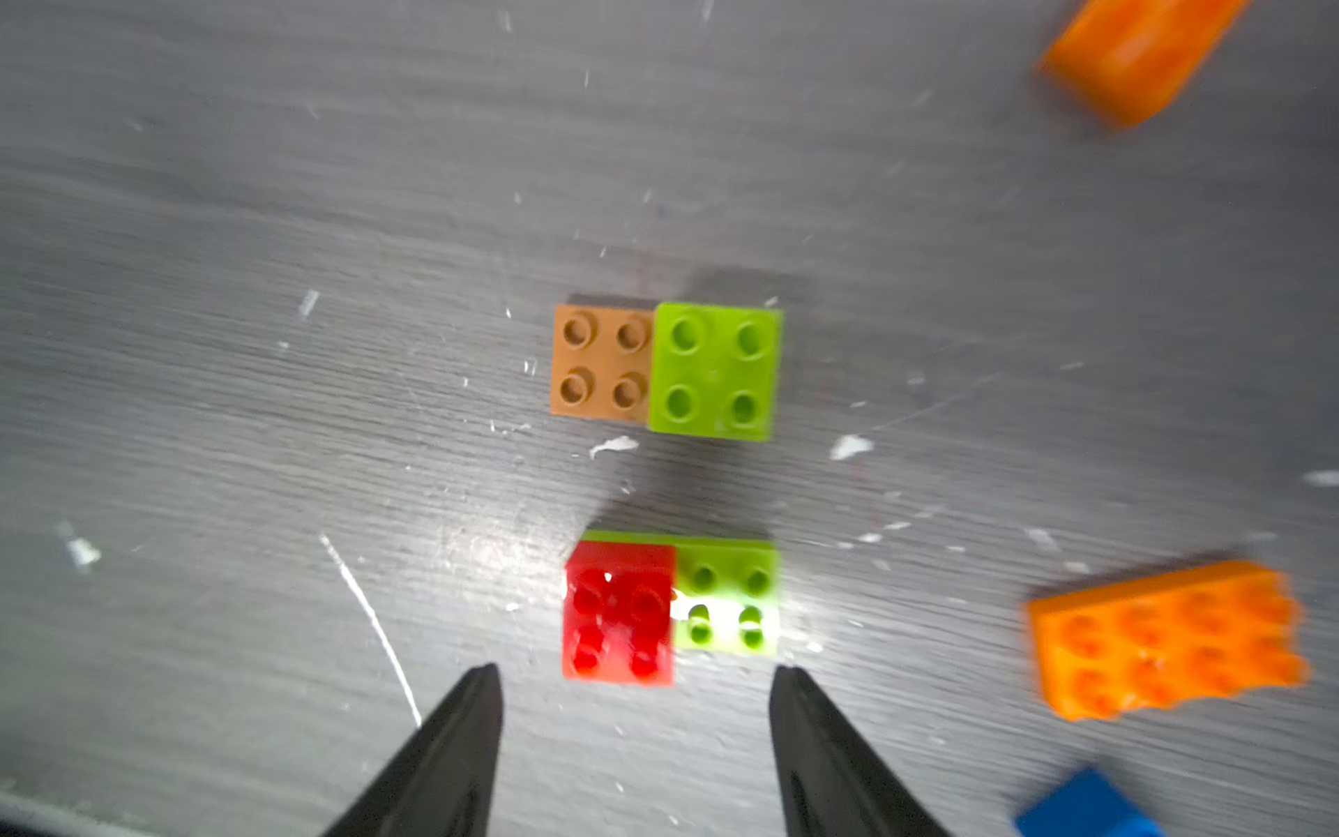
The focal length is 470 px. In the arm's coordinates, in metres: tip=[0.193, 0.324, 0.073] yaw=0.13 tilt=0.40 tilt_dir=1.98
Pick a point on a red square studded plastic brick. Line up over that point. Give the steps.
Red square studded plastic brick: at (619, 615)
Going straight down, the gripper lands at: (670, 607)
Error right in the picture ≈ -0.015 m
Error up in the picture ≈ -0.003 m
Picture right, in the arm's axes = (cos(yaw), sin(yaw)) = (cos(0.13), sin(0.13)) = (0.992, 0.130)
Picture up, in the arm's axes = (-sin(yaw), cos(yaw)) = (-0.130, 0.992)
Move = error right × picture right + error up × picture up = -0.015 × (0.992, 0.130) + (-0.003) × (-0.130, 0.992) = (-0.014, -0.005) m
Target = tip + move = (0.193, 0.324) + (-0.014, -0.005) = (0.179, 0.319) m
Length of the move = √((-0.014)² + (-0.005)²) = 0.015 m
Lined up before moving (within 0.02 m)? 0.015 < 0.02, so yes
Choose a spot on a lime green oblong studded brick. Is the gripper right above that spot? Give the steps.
Lime green oblong studded brick: at (729, 605)
Going straight down, the gripper lands at: (670, 607)
Error right in the picture ≈ 0.016 m
Error up in the picture ≈ -0.005 m
Picture right, in the arm's axes = (cos(yaw), sin(yaw)) = (cos(0.13), sin(0.13)) = (0.992, 0.130)
Picture up, in the arm's axes = (-sin(yaw), cos(yaw)) = (-0.130, 0.992)
Move = error right × picture right + error up × picture up = 0.016 × (0.992, 0.130) + (-0.005) × (-0.130, 0.992) = (0.017, -0.003) m
Target = tip + move = (0.193, 0.324) + (0.017, -0.003) = (0.210, 0.321) m
Length of the move = √(0.017² + (-0.003)²) = 0.017 m
Lined up (within 0.02 m)? 0.017 < 0.02, so yes
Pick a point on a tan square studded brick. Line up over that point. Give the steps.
Tan square studded brick: at (601, 362)
Going straight down, the gripper lands at: (670, 607)
Error right in the picture ≈ -0.023 m
Error up in the picture ≈ 0.063 m
Picture right, in the arm's axes = (cos(yaw), sin(yaw)) = (cos(0.13), sin(0.13)) = (0.992, 0.130)
Picture up, in the arm's axes = (-sin(yaw), cos(yaw)) = (-0.130, 0.992)
Move = error right × picture right + error up × picture up = -0.023 × (0.992, 0.130) + 0.063 × (-0.130, 0.992) = (-0.031, 0.060) m
Target = tip + move = (0.193, 0.324) + (-0.031, 0.060) = (0.162, 0.384) m
Length of the move = √((-0.031)² + 0.060²) = 0.068 m
Lined up before moving (within 0.02 m)? 0.068 ≥ 0.02, so no
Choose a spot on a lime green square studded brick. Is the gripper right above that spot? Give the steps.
Lime green square studded brick: at (717, 372)
Going straight down, the gripper lands at: (670, 607)
Error right in the picture ≈ 0.012 m
Error up in the picture ≈ 0.060 m
Picture right, in the arm's axes = (cos(yaw), sin(yaw)) = (cos(0.13), sin(0.13)) = (0.992, 0.130)
Picture up, in the arm's axes = (-sin(yaw), cos(yaw)) = (-0.130, 0.992)
Move = error right × picture right + error up × picture up = 0.012 × (0.992, 0.130) + 0.060 × (-0.130, 0.992) = (0.004, 0.061) m
Target = tip + move = (0.193, 0.324) + (0.004, 0.061) = (0.197, 0.385) m
Length of the move = √(0.004² + 0.061²) = 0.061 m
Lined up (within 0.02 m)? 0.061 ≥ 0.02, so no
